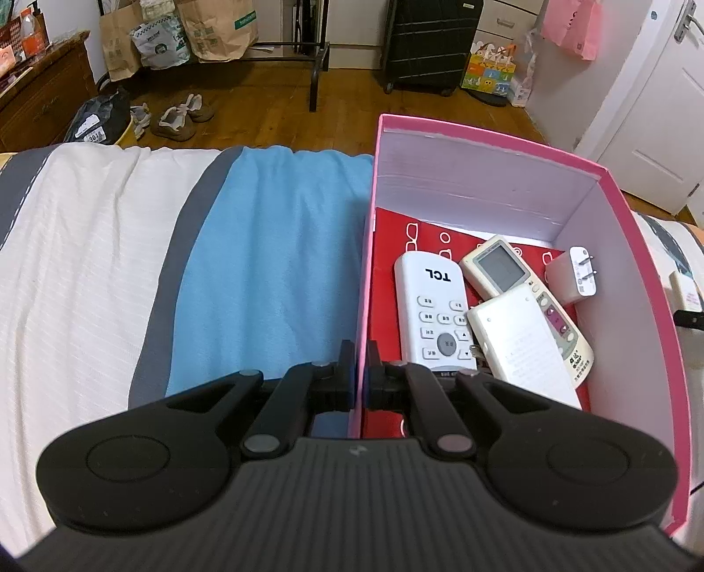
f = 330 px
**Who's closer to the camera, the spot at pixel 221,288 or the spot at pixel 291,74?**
spot at pixel 221,288

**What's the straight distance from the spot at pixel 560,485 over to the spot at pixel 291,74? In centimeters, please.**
156.8

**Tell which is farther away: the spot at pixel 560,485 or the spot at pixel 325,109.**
spot at pixel 325,109

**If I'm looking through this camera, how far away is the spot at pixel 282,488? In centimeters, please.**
4.7

